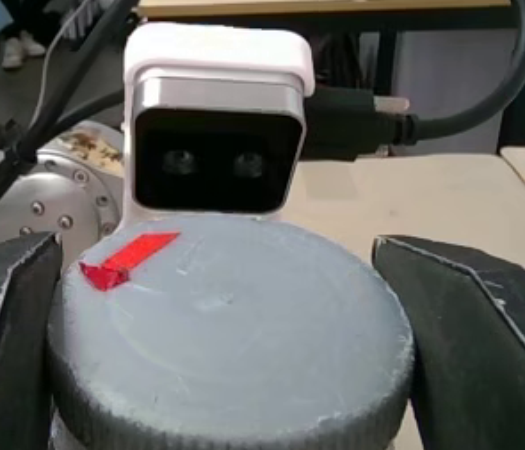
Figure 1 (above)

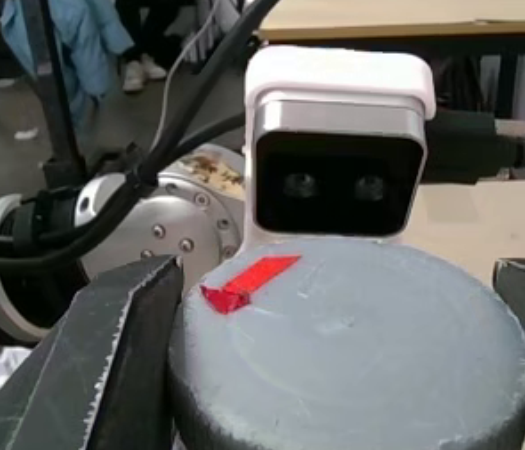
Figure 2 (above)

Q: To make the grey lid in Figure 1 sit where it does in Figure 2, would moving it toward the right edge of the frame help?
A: yes
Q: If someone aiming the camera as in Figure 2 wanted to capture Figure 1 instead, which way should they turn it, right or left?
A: right
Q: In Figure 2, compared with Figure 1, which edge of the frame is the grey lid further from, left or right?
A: left
